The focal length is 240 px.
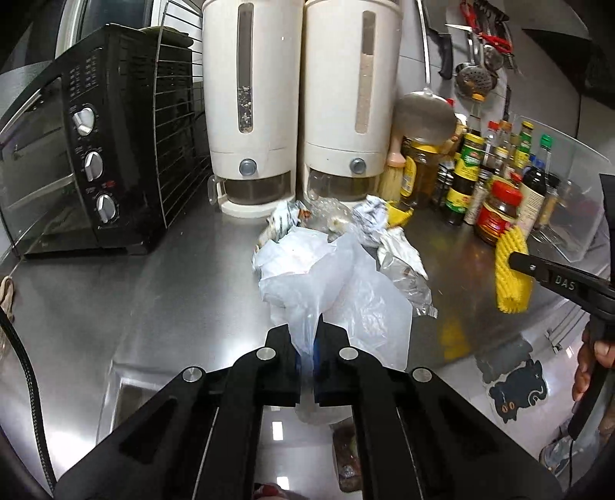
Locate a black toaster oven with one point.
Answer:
(73, 153)

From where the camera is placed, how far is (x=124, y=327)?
20.1 centimetres

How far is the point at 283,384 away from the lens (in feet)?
0.22

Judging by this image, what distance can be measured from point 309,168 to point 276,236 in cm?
19.5

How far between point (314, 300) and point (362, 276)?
43mm

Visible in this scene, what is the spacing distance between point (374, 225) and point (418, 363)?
0.635 feet

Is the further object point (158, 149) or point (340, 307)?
point (158, 149)

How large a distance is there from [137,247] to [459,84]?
779 mm

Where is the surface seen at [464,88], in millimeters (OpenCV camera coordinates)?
(406, -413, 402)

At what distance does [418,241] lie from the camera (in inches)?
14.14

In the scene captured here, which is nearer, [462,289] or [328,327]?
[328,327]

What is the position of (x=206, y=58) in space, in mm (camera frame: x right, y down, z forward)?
(-152, -284, 244)

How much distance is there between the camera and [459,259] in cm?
32.2

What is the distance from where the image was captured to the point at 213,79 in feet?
0.86

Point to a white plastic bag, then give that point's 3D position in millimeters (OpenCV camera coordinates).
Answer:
(346, 292), at (21, 24, 126)

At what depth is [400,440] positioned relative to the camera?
0.04 m

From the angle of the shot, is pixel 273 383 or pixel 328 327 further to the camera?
pixel 328 327

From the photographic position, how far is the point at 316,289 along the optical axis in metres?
0.10

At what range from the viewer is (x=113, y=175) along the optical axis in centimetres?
22.2
